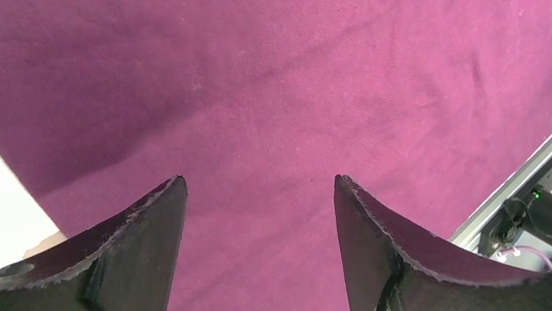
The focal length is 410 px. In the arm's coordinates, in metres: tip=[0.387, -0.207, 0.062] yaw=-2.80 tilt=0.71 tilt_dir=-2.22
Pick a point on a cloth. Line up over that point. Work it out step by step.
Cloth: at (259, 30)
Where the gripper would land: (203, 128)
Error right in the picture ~ 0.030 m
Error up in the picture ~ 0.039 m
Picture right, in the arm's axes = (cos(yaw), sin(yaw)) = (cos(-2.80), sin(-2.80)) = (-0.942, -0.335)
Picture up, in the arm's axes = (-sin(yaw), cos(yaw)) = (0.335, -0.942)
Move = error right * picture right + error up * picture up = 0.030 * (-0.942, -0.335) + 0.039 * (0.335, -0.942) = (-0.015, -0.047) m
Target = tip + move = (0.387, -0.207) + (-0.015, -0.047) = (0.372, -0.254) m
Length of the move = sqrt((-0.015)**2 + (-0.047)**2) = 0.049 m
Lined up already (within 0.02 m)? 0.049 >= 0.02, so no
